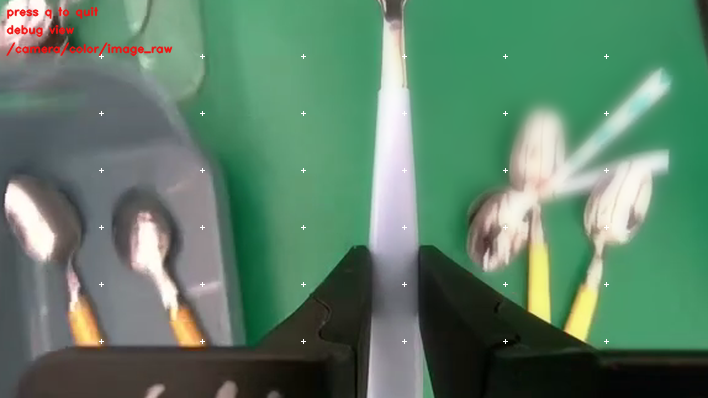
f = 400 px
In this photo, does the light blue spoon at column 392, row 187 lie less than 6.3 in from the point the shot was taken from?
Yes.
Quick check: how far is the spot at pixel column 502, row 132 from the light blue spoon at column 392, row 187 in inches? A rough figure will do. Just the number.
9
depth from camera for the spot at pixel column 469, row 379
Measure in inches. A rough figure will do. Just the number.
3
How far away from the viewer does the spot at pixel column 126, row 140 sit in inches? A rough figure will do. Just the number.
11
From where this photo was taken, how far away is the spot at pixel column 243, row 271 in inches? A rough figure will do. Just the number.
12
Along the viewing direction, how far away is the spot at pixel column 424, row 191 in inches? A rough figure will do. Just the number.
12
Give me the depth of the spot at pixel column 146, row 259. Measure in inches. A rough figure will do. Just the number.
11
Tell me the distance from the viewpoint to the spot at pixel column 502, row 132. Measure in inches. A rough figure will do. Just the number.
12
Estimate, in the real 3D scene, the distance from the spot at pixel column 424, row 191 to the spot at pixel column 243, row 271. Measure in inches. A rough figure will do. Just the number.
6
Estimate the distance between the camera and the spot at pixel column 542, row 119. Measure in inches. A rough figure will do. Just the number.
11
